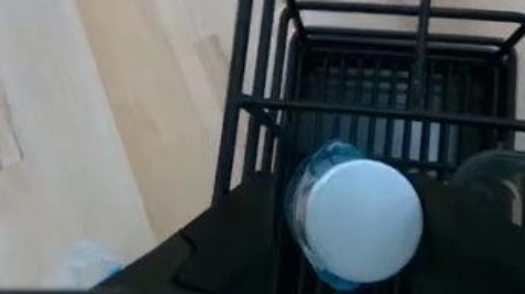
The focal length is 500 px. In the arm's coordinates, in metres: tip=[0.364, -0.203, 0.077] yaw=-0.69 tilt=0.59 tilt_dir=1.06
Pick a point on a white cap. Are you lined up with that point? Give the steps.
White cap: at (364, 222)
Going straight down, the gripper lands at: (341, 191)
Gap right in the image ≈ 0.005 m
Gap up in the image ≈ -0.006 m
Image right, in the arm's axes = (cos(yaw), sin(yaw)) = (cos(-0.69), sin(-0.69)) = (0.771, -0.637)
Image up, in the arm's axes = (-sin(yaw), cos(yaw)) = (0.637, 0.771)
Move = gap right * image right + gap up * image up = 0.005 * (0.771, -0.637) + (-0.006) * (0.637, 0.771) = (0.000, -0.008) m
Target = tip + move = (0.364, -0.203) + (0.000, -0.008) = (0.364, -0.211) m
Distance to move = sqrt(0.000^2 + (-0.008)^2) = 0.008 m
Lined up (within 0.02 m)? 0.008 < 0.02, so yes
